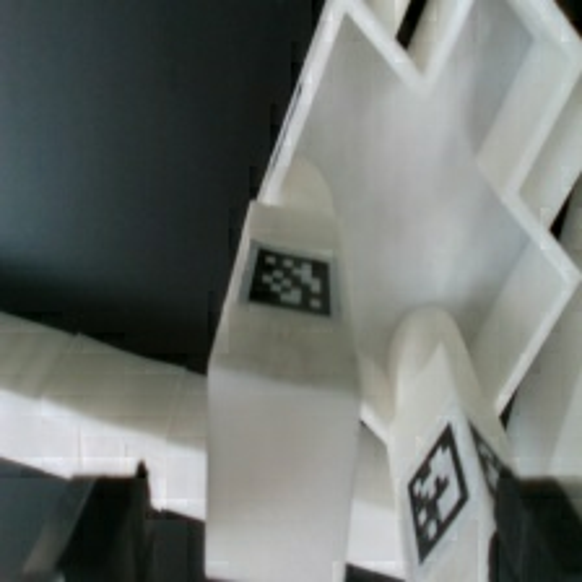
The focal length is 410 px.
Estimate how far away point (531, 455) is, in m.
0.17
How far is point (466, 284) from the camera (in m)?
0.17
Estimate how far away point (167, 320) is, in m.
0.18
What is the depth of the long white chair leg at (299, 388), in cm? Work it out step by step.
Physical size ≈ 2.7 cm
Opposite edges: (208, 387), (356, 390)
Apparent size = √((356 − 208)² + (390 − 387)²) = 148 px
Distance = focal length × physical size / apparent size = 410 × 2.7 / 148 = 7.5 cm
